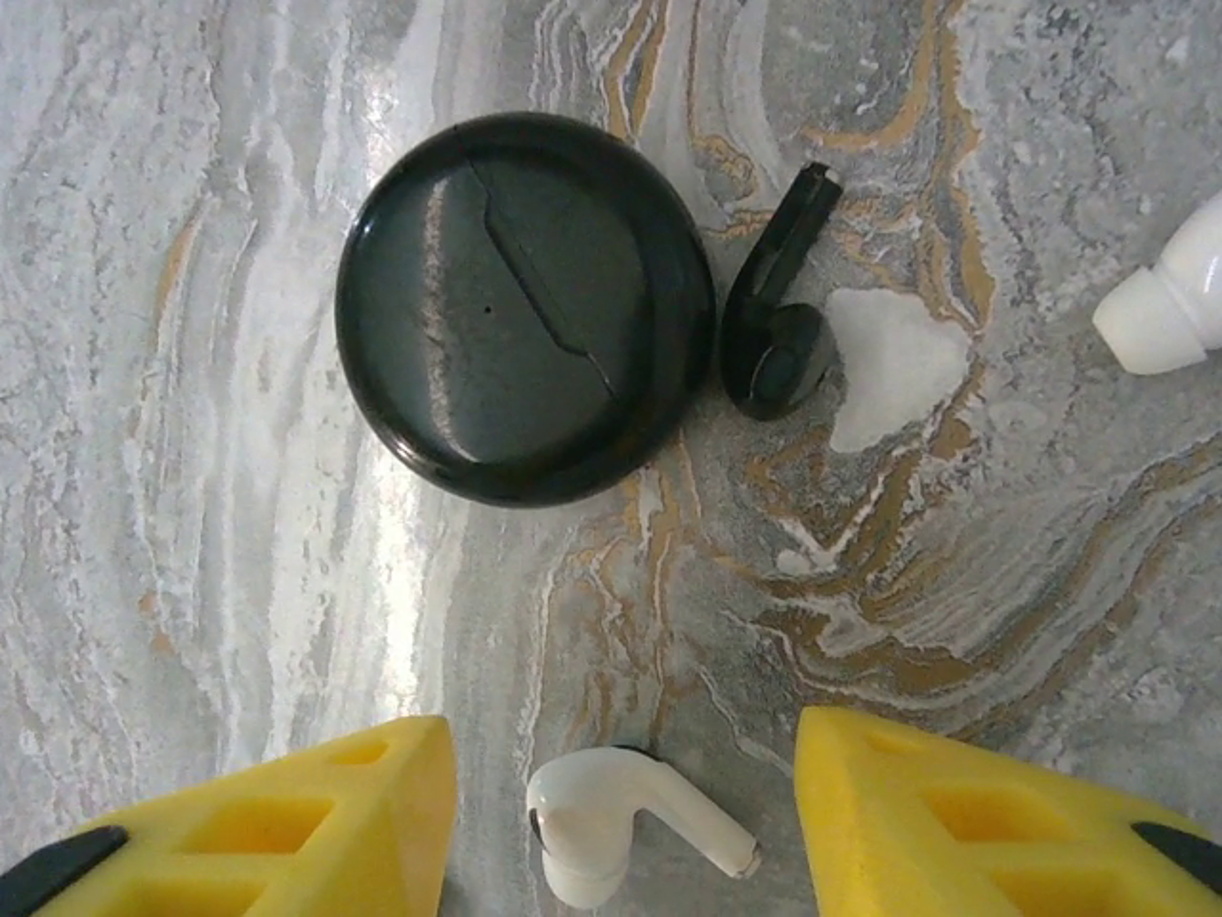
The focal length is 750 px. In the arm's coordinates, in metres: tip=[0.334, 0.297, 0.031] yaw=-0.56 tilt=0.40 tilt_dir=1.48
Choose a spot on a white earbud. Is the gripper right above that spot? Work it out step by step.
White earbud: pixel (621, 841)
Where the gripper would land: (642, 690)
Gap right in the picture ≈ -0.003 m
Gap up in the picture ≈ -0.020 m
Picture right, in the arm's axes = (cos(yaw), sin(yaw)) = (cos(-0.56), sin(-0.56)) = (0.847, -0.531)
Picture up, in the arm's axes = (-sin(yaw), cos(yaw)) = (0.531, 0.847)
Move = gap right × picture right + gap up × picture up = -0.003 × (0.847, -0.531) + (-0.020) × (0.531, 0.847) = (-0.013, -0.015) m
Goal = tip + move = (0.334, 0.297) + (-0.013, -0.015) = (0.321, 0.282) m
Distance to move = √((-0.013)² + (-0.015)²) = 0.01985 m
Lined up (within 0.02 m)? 0.01985 < 0.02, so yes
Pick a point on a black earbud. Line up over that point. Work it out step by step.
Black earbud: pixel (774, 318)
Where the gripper would land: (642, 690)
Gap right in the picture ≈ 0.019 m
Gap up in the picture ≈ 0.052 m
Picture right, in the arm's axes = (cos(yaw), sin(yaw)) = (cos(-0.56), sin(-0.56)) = (0.847, -0.531)
Picture up, in the arm's axes = (-sin(yaw), cos(yaw)) = (0.531, 0.847)
Move = gap right × picture right + gap up × picture up = 0.019 × (0.847, -0.531) + 0.052 × (0.531, 0.847) = (0.044, 0.034) m
Goal = tip + move = (0.334, 0.297) + (0.044, 0.034) = (0.378, 0.331) m
Distance to move = √(0.044² + 0.034²) = 0.056 m
Already lined up (within 0.02 m)? 0.056 ≥ 0.02, so no
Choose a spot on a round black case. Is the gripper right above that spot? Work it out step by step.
Round black case: pixel (520, 306)
Where the gripper would land: (642, 690)
Gap right in the picture ≈ -0.010 m
Gap up in the picture ≈ 0.054 m
Picture right, in the arm's axes = (cos(yaw), sin(yaw)) = (cos(-0.56), sin(-0.56)) = (0.847, -0.531)
Picture up, in the arm's axes = (-sin(yaw), cos(yaw)) = (0.531, 0.847)
Move = gap right × picture right + gap up × picture up = -0.010 × (0.847, -0.531) + 0.054 × (0.531, 0.847) = (0.020, 0.051) m
Goal = tip + move = (0.334, 0.297) + (0.020, 0.051) = (0.354, 0.348) m
Distance to move = √(0.020² + 0.051²) = 0.055 m
Lined up (within 0.02 m)? 0.055 ≥ 0.02, so no
